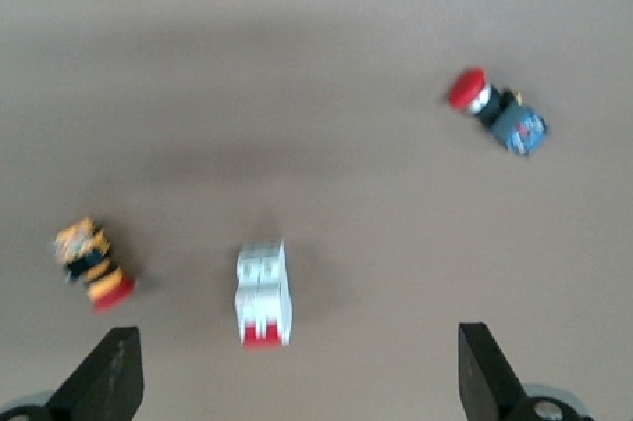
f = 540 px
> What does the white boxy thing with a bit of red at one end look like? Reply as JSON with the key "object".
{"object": "circuit breaker"}
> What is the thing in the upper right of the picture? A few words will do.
A red-capped push button
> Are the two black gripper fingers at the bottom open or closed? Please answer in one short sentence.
The gripper fingers are open, with a wide gap between them.
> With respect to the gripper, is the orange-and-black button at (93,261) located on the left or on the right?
Left
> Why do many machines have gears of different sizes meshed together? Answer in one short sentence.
Gears of different sizes change the speed and turning force passed from one shaft to another.
